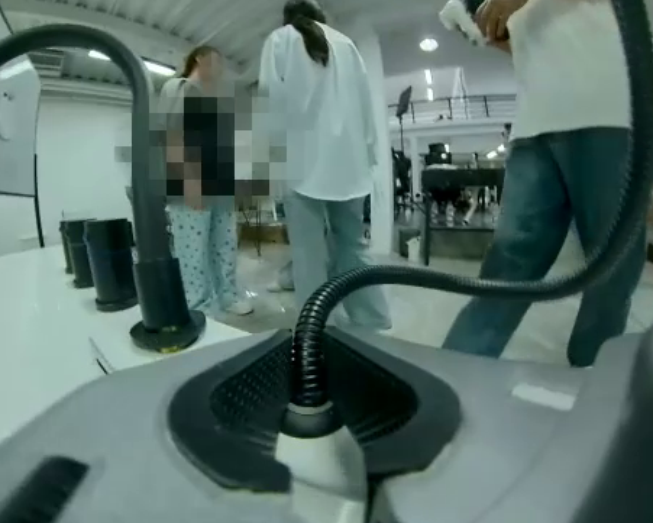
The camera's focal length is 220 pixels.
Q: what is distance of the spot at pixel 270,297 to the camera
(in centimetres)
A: 146.6 cm.
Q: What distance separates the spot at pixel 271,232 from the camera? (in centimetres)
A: 301.8 cm.
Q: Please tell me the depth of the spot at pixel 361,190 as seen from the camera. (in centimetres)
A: 75.0 cm.
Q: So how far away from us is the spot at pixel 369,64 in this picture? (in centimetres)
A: 179.4 cm.
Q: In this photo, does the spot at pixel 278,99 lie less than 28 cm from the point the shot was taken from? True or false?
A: False.
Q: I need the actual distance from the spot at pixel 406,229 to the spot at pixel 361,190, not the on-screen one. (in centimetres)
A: 159.4 cm.
